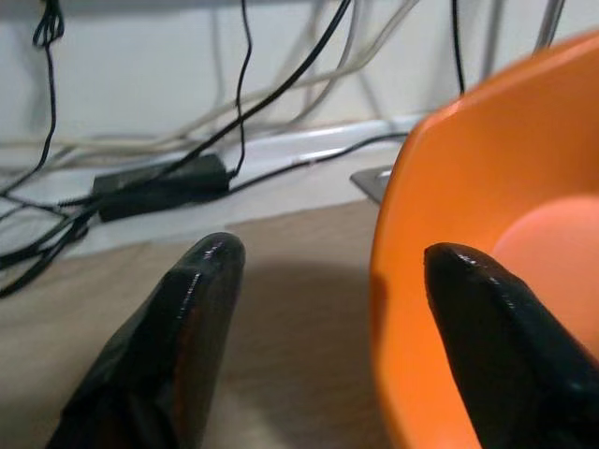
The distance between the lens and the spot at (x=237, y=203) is 400 millimetres.
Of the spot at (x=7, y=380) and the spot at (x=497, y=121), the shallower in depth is the spot at (x=497, y=121).
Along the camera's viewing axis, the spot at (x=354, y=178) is 426 millimetres out.
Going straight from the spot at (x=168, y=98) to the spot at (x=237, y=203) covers 133 millimetres.
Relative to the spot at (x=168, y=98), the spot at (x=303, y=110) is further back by 65 millimetres.
